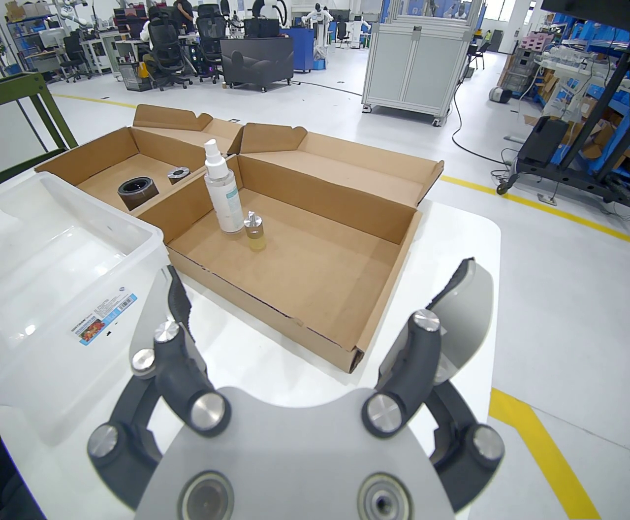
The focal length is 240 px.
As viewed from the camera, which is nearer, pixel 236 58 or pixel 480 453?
pixel 480 453

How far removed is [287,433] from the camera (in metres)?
0.05

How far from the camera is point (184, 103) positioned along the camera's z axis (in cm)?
289.0

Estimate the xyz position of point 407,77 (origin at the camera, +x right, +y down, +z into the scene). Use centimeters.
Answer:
(93.7, -159.7, 210.9)

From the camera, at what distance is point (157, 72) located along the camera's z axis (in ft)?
11.46

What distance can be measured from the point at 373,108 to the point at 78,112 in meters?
3.67

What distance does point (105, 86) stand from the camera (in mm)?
3729

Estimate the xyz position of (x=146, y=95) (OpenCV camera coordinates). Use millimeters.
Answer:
(-2283, -2180, 3205)

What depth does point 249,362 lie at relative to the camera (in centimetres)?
24.9

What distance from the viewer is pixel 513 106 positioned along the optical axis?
286.8cm

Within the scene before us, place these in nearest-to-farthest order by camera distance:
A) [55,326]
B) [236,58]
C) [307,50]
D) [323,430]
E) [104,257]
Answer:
[323,430]
[55,326]
[104,257]
[236,58]
[307,50]

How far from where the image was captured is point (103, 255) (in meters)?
0.35

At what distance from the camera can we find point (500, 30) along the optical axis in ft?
13.68

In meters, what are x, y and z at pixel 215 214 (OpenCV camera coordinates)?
(-0.160, -0.059, 0.409)

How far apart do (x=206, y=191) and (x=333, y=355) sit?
0.32 metres

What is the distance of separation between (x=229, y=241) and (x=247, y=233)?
0.154ft

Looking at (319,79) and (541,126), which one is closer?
(541,126)

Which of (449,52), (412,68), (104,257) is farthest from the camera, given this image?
(412,68)

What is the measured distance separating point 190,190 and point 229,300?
0.629 ft

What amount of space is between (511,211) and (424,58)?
5.235 ft

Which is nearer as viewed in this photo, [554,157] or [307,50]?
[554,157]

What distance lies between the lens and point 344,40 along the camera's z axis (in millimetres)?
4946

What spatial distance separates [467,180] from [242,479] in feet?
6.49
